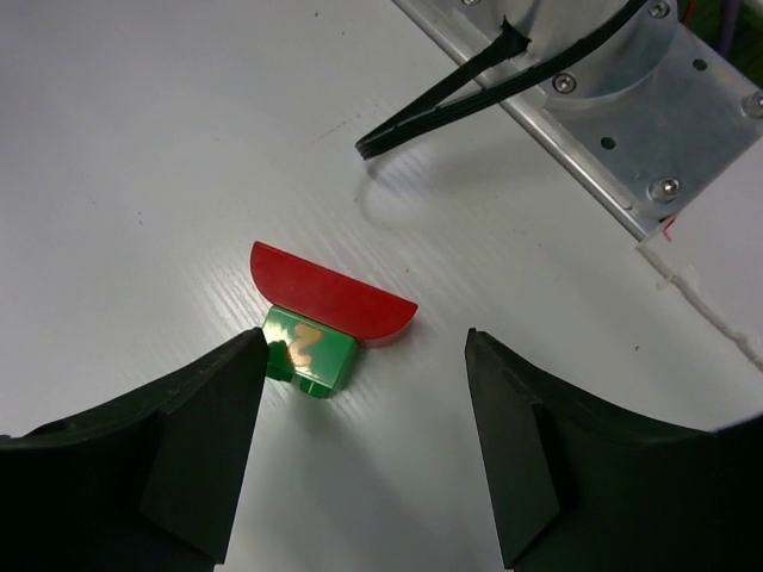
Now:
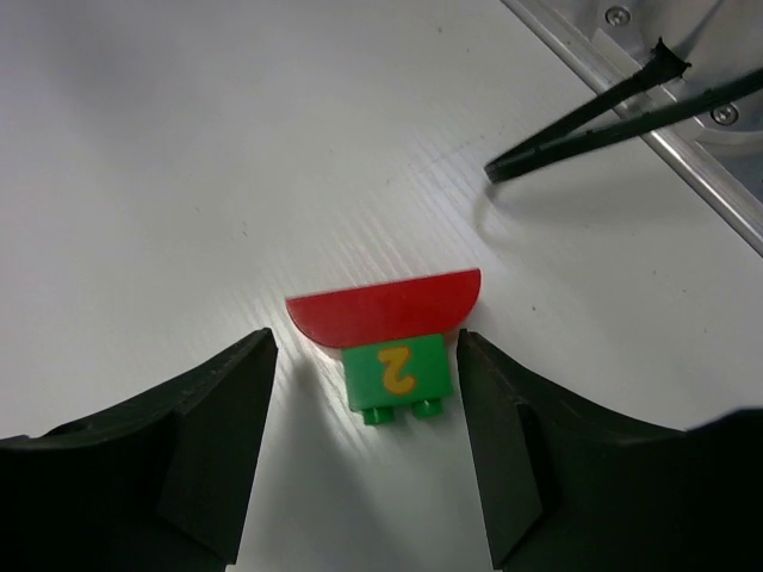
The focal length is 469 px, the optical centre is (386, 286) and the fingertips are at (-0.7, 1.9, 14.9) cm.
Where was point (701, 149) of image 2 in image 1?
[549, 116]
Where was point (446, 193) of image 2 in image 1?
[327, 173]
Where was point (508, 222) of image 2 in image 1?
[385, 194]
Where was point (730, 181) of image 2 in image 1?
[574, 143]
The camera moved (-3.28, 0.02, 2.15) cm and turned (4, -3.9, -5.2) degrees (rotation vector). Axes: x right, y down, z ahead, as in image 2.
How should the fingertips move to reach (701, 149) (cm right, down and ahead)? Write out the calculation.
In image 1: (549, 116)
Lens distortion: small
Without the rotation = (549, 116) rotated by (-4, 3.9, 5.2) degrees = (595, 165)
Shift in x = 595 - 701 = -106 px
Pixels from centre = 595 - 386 = 209 px
Depth = (focal length · move right - pixels from centre · move ahead) / shift = (469 · (-3.28) - 209 · 2.15) / (-106) = (-1538.32 - 449.35) / (-106) = -1987.67 / (-106) = 18.8 cm
Right of the camera ≈ 12.8 cm
Down from the camera ≈ -5.6 cm
From the fingertips = (right, down, depth) - fingertips = (12.8, -5.6, 18.8) - (-0.7, 1.9, 14.9) = (13.5, -7.5, 3.9) cm
Would closing now pinch that exact spot? no
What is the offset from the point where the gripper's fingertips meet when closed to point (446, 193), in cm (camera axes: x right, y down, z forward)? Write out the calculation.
In image 1: (327, 173)
Lens distortion: small
Without the rotation = (327, 173) rotated by (-4, 3.9, 5.2) degrees = (369, 204)
Shift in x = 369 - 446 = -77 px
Pixels from centre = 369 - 386 = -17 px
Depth = (focal length · move right - pixels from centre · move ahead) / shift = (469 · (-3.28) - (-17) · 2.15) / (-77) = (-1538.32 - (-36.55)) / (-77) = -1501.77 / (-77) = 19.5 cm
Right of the camera = (x - centre x) · depth / focal length = (446 - 386) · 19.5 / 469 = 2.5 cm
Down from the camera = (y - centre y) · depth / focal length = (193 - 286) · 19.5 / 469 = -3.9 cm
From the fingertips = (right, down, depth) - fingertips = (2.5, -3.9, 19.5) - (-0.7, 1.9, 14.9) = (3.2, -5.8, 4.6) cm
Would closing now pinch that exact spot? no
